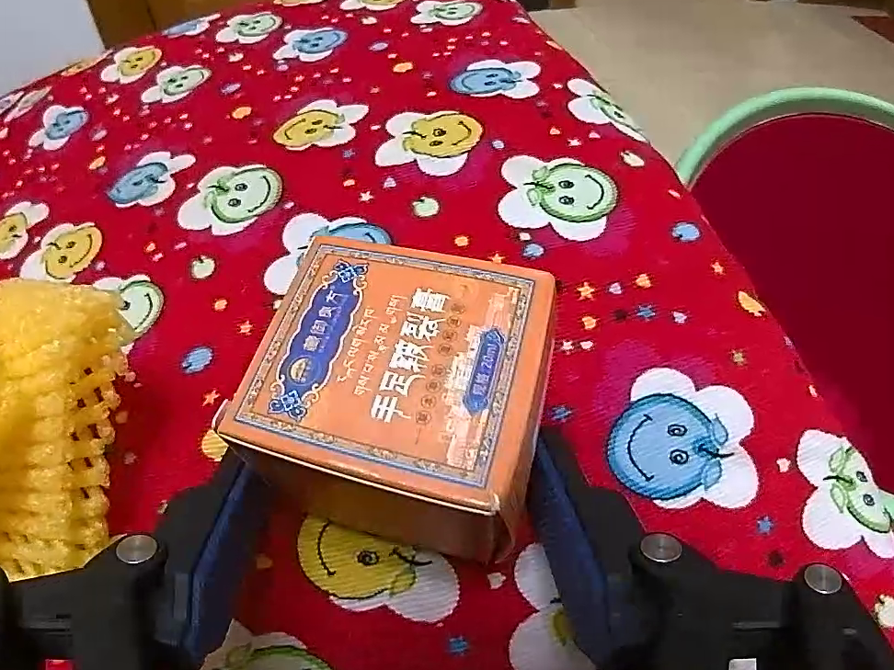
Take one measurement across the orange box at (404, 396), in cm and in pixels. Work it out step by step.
True size ≈ 4.8 cm
Edge pixels: (250, 368), (537, 420)
Size in the image = √((537 − 250)² + (420 − 368)²) = 292 px
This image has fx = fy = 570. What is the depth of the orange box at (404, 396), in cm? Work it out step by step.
Depth = focal length × true size / size in the image = 570 × 4.8 / 292 = 9.4 cm
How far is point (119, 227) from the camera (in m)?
0.20
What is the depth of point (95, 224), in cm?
20.0
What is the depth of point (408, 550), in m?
0.11
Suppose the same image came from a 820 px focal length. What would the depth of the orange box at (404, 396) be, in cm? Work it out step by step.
Depth = focal length × true size / size in the image = 820 × 4.8 / 292 = 13.5 cm
